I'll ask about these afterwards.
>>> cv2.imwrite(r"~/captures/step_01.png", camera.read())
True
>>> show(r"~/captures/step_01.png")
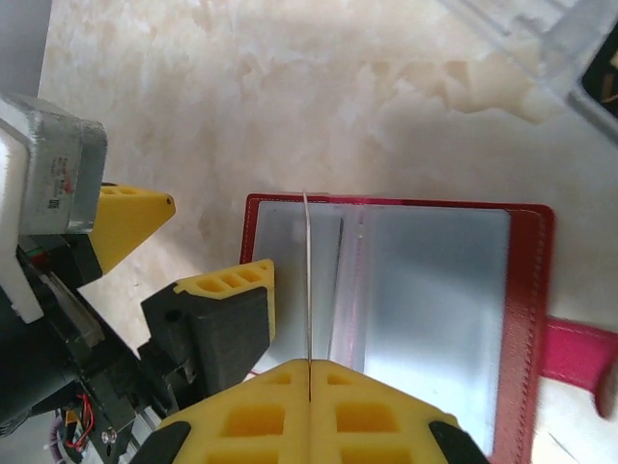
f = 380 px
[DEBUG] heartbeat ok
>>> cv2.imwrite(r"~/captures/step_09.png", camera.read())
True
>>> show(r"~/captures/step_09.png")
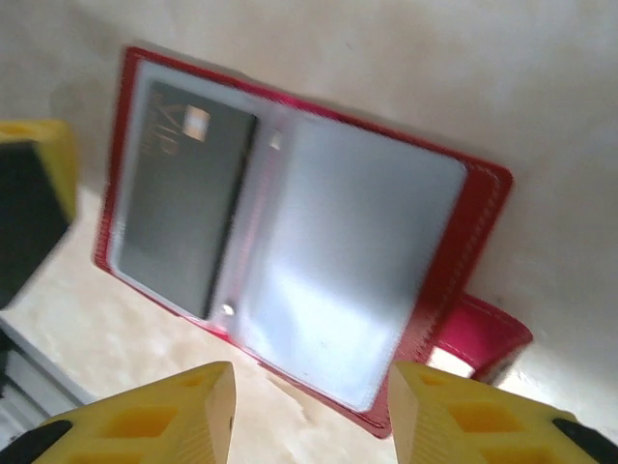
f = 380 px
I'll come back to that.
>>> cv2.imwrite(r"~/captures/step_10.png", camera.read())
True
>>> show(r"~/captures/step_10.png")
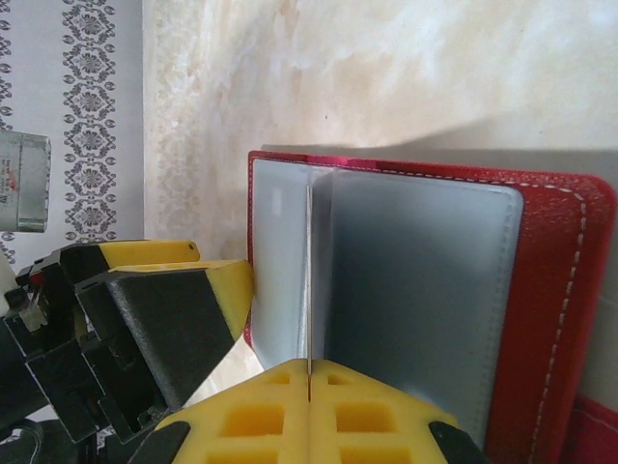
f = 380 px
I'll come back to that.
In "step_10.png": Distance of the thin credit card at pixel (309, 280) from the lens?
The camera is separated from the thin credit card at pixel (309, 280) by 134 millimetres.
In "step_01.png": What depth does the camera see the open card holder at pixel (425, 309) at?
The distance between the lens and the open card holder at pixel (425, 309) is 162 millimetres.
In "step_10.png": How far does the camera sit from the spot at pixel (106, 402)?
The distance between the lens and the spot at pixel (106, 402) is 141 millimetres.
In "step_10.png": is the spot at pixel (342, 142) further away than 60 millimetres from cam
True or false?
True
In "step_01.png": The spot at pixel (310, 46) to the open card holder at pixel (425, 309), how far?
From the spot at pixel (310, 46) to the open card holder at pixel (425, 309) it is 149 millimetres.
